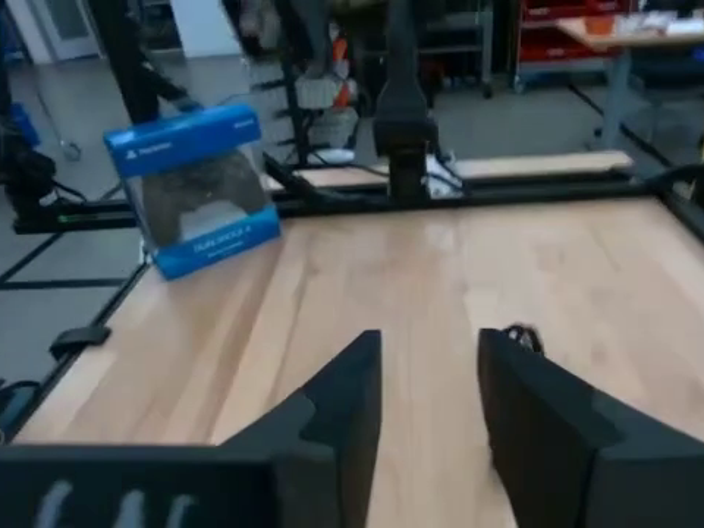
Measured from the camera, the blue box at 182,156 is 54.9 centimeters away.
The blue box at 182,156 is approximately 15.4 centimeters in width.
